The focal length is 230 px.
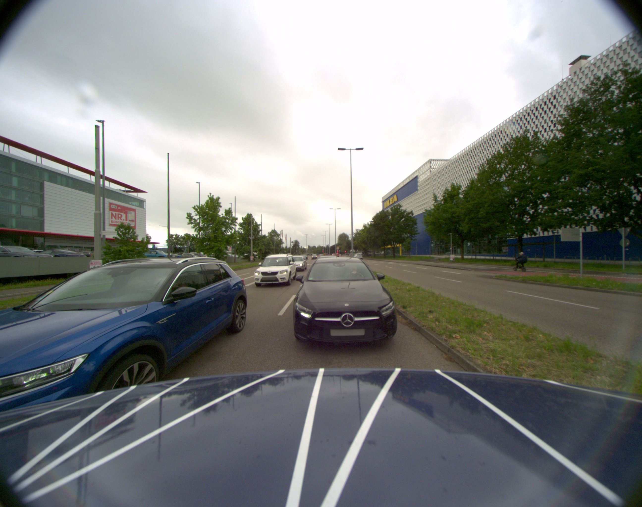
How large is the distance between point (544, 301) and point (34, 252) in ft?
103

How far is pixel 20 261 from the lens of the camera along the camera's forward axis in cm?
1482

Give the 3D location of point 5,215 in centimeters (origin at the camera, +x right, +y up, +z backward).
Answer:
(-7398, 950, -5265)

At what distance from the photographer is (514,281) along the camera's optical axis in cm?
1306

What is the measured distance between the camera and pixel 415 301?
23.0ft

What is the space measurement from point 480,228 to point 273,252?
4708cm

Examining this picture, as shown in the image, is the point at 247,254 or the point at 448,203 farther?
the point at 247,254

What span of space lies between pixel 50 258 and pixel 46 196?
2765 inches

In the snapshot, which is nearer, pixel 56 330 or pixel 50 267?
pixel 56 330

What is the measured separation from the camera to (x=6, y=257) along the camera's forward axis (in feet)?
52.5

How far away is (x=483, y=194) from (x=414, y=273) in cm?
1946

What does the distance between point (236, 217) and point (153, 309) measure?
111 feet

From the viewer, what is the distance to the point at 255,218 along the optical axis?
158ft

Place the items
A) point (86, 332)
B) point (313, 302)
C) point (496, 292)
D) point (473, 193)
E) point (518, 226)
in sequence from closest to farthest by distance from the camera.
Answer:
point (86, 332) → point (313, 302) → point (496, 292) → point (518, 226) → point (473, 193)

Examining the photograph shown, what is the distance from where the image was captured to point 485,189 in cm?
2874

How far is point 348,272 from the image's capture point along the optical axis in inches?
229

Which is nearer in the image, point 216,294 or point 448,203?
point 216,294

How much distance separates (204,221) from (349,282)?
103 feet

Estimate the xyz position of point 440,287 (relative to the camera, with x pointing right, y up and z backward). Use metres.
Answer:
(5.56, -1.50, -10.62)

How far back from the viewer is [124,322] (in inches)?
94.6

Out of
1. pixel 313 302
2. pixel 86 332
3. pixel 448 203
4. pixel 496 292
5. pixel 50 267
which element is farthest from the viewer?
pixel 448 203

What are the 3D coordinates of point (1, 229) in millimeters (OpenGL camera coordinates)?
(-67543, 5610, -47404)

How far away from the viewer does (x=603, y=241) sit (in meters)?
30.9
